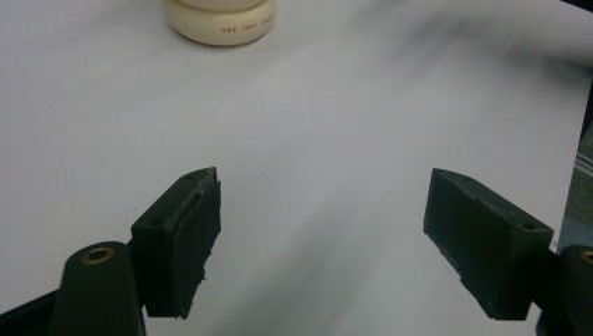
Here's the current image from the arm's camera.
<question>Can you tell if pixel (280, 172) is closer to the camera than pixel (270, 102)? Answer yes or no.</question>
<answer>Yes</answer>
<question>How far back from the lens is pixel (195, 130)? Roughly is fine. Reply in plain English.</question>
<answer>The distance between the lens and pixel (195, 130) is 8 inches.</answer>
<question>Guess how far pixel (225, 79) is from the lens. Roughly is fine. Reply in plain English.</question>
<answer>Pixel (225, 79) appears at a camera distance of 10 inches.</answer>
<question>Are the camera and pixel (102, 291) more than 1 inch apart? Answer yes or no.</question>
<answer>Yes</answer>
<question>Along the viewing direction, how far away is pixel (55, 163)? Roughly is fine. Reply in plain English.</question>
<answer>Pixel (55, 163) is at a depth of 7 inches.</answer>
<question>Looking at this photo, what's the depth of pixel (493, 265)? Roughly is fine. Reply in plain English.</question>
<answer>The depth at pixel (493, 265) is 3 inches.</answer>
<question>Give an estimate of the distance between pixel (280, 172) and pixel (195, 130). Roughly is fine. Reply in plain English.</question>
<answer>The real-world distance between pixel (280, 172) and pixel (195, 130) is approximately 3 inches.</answer>
